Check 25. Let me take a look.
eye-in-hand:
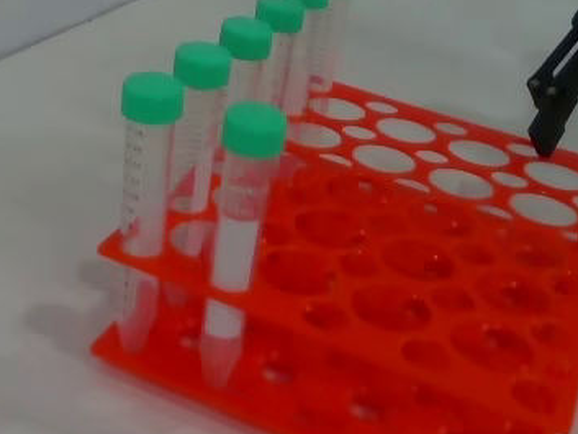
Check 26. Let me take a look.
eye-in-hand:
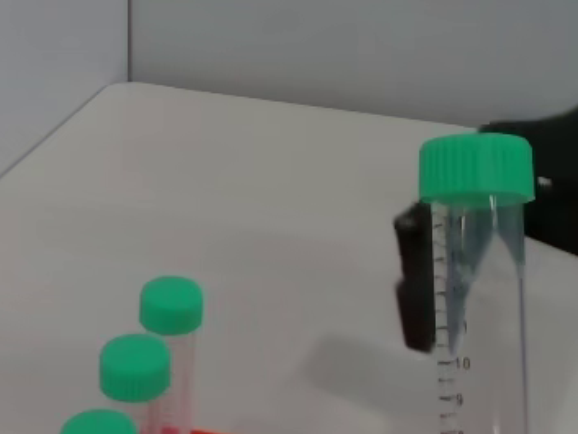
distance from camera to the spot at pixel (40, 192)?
62.0 cm.
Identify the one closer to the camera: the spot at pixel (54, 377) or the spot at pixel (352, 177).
The spot at pixel (54, 377).
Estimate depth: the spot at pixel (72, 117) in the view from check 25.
54.1 cm.
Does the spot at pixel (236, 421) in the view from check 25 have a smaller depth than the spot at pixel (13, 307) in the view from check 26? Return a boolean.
True
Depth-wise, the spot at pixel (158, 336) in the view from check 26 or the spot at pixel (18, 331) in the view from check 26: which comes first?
The spot at pixel (158, 336) in the view from check 26.
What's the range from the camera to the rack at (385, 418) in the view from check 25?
37.0 cm.
